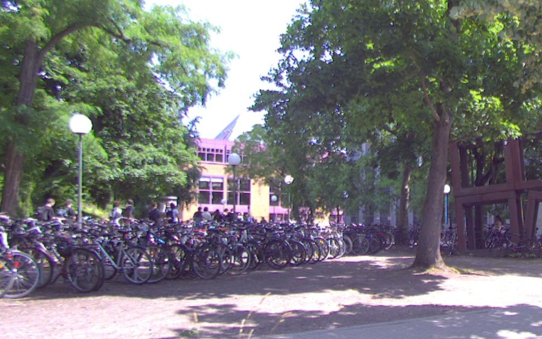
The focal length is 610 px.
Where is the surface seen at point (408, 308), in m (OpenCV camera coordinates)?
(2.06, 2.02, 8.88)

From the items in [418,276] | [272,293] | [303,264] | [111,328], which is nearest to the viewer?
[111,328]

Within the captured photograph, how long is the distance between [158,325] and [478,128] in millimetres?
8821

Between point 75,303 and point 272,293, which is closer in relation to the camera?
point 75,303

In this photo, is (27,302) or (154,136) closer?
(27,302)

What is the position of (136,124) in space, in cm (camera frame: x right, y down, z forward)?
(-777, -249, 3887)

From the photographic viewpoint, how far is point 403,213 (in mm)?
30286

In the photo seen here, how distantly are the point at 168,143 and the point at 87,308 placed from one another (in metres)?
35.4

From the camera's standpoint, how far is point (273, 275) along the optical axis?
13.4m

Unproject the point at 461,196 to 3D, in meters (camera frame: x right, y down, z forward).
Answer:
(6.84, 0.89, 21.15)

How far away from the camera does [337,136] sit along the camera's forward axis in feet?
86.5

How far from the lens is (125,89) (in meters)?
36.4

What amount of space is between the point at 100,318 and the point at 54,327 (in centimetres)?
68

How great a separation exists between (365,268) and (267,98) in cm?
1680

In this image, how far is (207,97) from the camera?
2732 cm

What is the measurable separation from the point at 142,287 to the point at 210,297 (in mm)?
1988

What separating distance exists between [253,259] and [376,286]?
486cm

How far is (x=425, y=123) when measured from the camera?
14.6 m

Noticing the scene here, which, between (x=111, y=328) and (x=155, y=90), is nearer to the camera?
(x=111, y=328)

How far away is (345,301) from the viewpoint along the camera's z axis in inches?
370

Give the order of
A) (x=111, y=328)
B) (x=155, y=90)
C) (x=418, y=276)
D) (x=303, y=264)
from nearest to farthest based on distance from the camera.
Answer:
(x=111, y=328)
(x=418, y=276)
(x=303, y=264)
(x=155, y=90)

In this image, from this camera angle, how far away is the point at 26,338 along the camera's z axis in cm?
673

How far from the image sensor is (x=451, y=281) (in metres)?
11.8
